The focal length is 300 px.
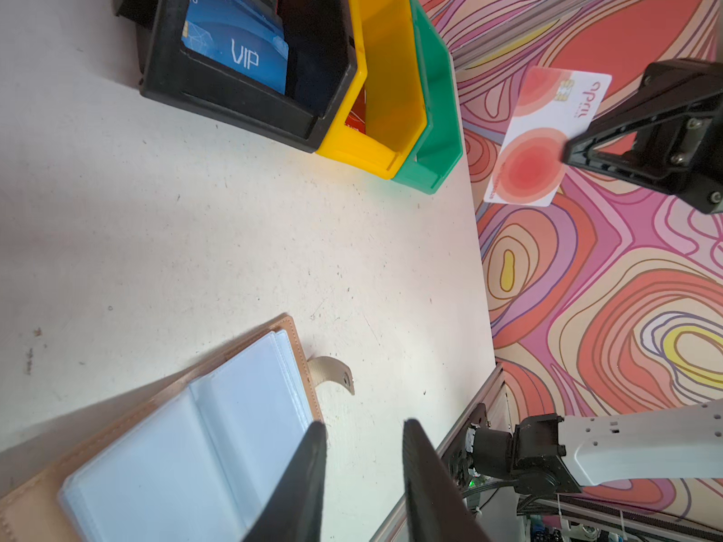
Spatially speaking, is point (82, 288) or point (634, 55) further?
point (634, 55)

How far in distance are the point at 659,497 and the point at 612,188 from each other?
57.7 cm

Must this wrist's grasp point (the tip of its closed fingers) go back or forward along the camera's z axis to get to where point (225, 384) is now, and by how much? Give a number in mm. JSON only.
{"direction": "forward", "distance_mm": 86}

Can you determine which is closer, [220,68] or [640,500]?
[220,68]

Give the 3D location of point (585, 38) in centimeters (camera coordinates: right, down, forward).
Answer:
(47.1, -45.7, 62.3)

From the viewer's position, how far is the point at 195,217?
190 mm

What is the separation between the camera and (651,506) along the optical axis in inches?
23.55

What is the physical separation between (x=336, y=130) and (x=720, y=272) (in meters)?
0.721

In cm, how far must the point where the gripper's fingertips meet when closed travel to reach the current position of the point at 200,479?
12.3

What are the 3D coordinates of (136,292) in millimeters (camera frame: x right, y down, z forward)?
(-118, 11, 161)

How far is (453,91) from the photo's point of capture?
410 mm

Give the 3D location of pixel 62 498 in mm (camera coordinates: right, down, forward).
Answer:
(-122, 87, 127)

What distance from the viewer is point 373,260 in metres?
0.346

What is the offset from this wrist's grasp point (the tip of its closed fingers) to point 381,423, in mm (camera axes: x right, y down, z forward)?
(21, 101, 227)

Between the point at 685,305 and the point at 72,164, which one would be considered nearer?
the point at 72,164

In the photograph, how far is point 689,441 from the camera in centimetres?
30.7

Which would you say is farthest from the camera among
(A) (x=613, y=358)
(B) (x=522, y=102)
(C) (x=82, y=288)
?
(A) (x=613, y=358)

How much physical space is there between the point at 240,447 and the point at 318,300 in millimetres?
118

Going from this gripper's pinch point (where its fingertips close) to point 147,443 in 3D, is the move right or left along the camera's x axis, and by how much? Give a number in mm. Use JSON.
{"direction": "left", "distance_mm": 99}

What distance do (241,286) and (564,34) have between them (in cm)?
84.0

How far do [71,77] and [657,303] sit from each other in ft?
2.768

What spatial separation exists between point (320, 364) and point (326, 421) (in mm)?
49

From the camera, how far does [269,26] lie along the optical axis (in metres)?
0.228

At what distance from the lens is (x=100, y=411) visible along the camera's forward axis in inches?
5.73

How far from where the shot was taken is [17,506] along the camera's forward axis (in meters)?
0.118

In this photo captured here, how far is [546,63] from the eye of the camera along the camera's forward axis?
2.185 feet

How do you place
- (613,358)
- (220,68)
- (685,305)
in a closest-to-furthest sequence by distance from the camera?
(220,68) < (685,305) < (613,358)
